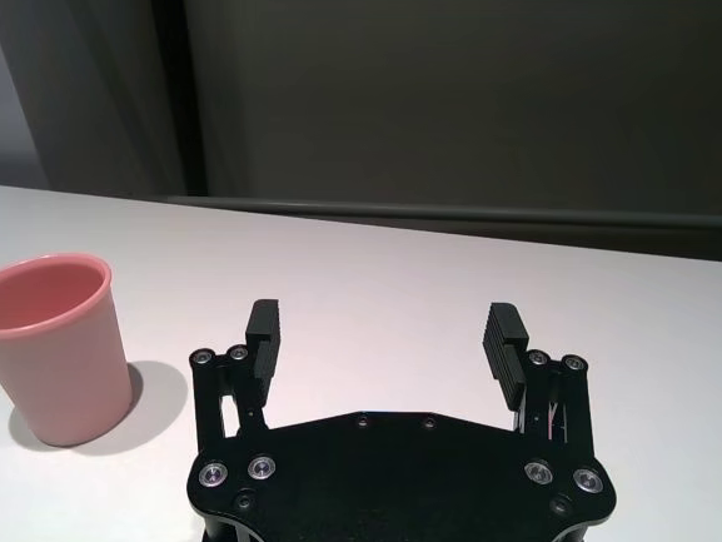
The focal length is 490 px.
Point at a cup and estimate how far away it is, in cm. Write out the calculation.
Location: (20, 299)
Edges: (10, 266), (121, 419)
Apparent size = √((121 - 10)² + (419 - 266)²) = 189 px
True size ≈ 9.8 cm
Distance from the camera = focal length · true size / apparent size = 490 · 9.8 / 189 = 25.4 cm
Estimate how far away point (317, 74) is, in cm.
84.6
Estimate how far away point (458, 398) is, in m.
0.285
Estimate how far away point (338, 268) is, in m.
0.406
